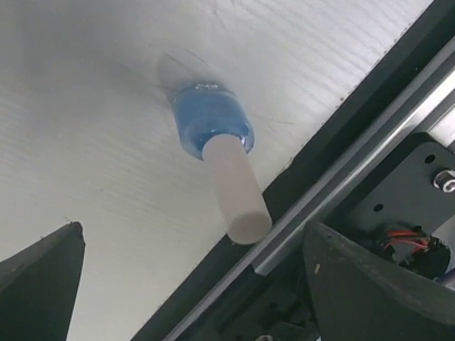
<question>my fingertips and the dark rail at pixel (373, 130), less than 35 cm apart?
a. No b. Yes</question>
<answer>b</answer>
